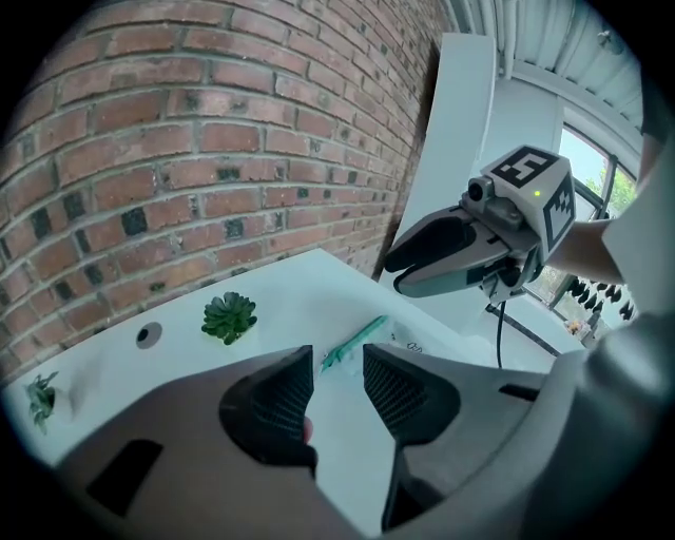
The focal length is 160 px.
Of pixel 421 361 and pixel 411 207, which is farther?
pixel 411 207

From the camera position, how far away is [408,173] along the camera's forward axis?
0.747m

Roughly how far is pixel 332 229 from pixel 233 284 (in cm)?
34.4

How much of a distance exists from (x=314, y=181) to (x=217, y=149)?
236 millimetres

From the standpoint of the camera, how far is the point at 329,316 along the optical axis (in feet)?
0.967

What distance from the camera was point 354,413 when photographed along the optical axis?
16.2 centimetres

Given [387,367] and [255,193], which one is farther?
[255,193]

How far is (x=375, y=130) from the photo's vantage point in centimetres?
42.4

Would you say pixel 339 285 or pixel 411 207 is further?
pixel 411 207

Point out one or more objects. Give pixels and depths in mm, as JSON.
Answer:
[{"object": "zipper", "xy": [353, 343], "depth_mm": 235}]

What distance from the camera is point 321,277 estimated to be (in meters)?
0.390

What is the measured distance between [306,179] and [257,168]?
0.126 meters

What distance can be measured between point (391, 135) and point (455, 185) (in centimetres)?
35.0

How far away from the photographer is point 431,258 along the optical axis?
132mm

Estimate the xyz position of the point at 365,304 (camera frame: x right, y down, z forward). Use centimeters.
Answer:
(5.9, 7.5, 33.7)

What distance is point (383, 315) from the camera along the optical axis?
295mm

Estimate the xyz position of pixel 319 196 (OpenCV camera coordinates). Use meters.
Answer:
(-0.051, -0.201, 0.415)

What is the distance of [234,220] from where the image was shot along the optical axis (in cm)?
28.4
